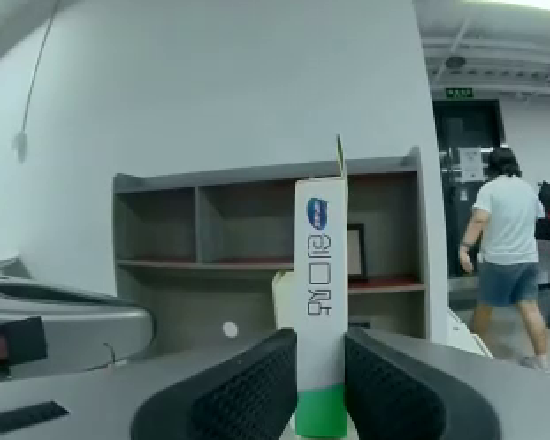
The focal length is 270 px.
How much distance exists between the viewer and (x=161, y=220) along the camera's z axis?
2.902 ft

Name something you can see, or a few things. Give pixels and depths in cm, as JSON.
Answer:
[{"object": "box", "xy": [319, 290], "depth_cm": 10.7}]

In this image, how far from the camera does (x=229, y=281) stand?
2.697 ft

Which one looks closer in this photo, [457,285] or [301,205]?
[301,205]

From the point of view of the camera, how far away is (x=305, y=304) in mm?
107

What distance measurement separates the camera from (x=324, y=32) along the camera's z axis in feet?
2.38

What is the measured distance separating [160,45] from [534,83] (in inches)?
157.10

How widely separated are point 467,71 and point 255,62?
3062mm

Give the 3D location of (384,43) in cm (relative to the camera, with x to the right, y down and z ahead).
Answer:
(32.1, -54.8, 67.3)

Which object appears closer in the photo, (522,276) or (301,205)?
(301,205)

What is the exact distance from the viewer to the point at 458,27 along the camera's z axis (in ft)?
5.31

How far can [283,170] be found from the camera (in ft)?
2.48

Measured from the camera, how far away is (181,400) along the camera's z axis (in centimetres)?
6.0

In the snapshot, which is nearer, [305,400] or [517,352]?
[305,400]

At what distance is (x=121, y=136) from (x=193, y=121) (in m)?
0.33

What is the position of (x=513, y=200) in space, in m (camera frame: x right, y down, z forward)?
(1.478, -0.093, 1.262)

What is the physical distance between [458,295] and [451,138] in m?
1.99

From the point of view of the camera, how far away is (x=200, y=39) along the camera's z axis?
851 millimetres
